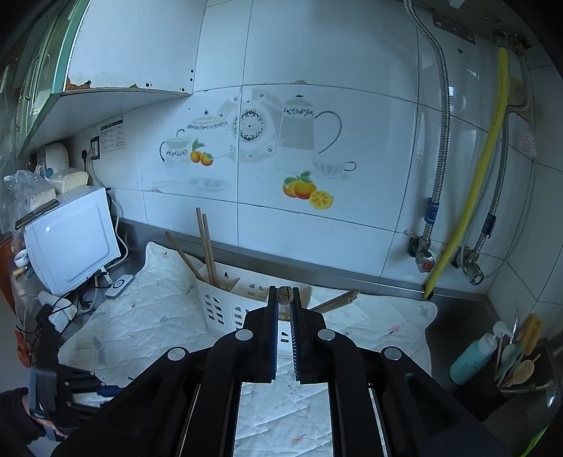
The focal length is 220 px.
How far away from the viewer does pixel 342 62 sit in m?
0.27

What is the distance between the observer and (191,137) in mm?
418

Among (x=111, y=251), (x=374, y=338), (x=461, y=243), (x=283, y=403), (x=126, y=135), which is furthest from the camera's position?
(x=111, y=251)

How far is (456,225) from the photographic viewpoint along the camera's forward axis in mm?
325

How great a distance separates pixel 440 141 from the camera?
0.825 ft

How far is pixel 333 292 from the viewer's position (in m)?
0.44

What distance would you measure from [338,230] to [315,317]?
0.34m

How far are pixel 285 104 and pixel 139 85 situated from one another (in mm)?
269

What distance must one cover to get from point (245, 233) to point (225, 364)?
42.9 cm

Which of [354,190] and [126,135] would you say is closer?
[354,190]

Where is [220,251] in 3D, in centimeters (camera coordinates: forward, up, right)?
(49.8, -3.0, -14.2)

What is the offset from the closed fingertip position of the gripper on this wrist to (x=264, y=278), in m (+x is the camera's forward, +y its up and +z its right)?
(0.242, -0.032, -0.029)

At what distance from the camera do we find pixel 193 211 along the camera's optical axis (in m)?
0.50

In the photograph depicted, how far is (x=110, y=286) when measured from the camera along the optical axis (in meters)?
0.46

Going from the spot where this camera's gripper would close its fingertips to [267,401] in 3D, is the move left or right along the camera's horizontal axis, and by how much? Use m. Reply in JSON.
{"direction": "left", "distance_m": 0.023}

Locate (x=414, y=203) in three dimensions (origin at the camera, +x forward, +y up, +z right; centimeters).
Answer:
(34.4, 6.8, 24.9)

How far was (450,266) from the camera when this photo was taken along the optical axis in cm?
36.0

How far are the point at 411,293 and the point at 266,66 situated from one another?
54.3 centimetres

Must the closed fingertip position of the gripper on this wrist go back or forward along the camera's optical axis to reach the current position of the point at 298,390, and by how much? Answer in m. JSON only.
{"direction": "forward", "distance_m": 0.176}

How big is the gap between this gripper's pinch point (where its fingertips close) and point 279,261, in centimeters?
33.8

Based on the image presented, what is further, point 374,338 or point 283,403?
point 374,338

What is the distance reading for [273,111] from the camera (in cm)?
35.1

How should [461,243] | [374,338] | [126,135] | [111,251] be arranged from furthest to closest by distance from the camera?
1. [111,251]
2. [126,135]
3. [374,338]
4. [461,243]

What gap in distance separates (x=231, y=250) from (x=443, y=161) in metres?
0.47

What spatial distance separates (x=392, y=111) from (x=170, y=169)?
50.4 cm

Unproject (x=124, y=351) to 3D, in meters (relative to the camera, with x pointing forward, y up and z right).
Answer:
(0.310, -0.227, -0.316)

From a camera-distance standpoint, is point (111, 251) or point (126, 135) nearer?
point (126, 135)
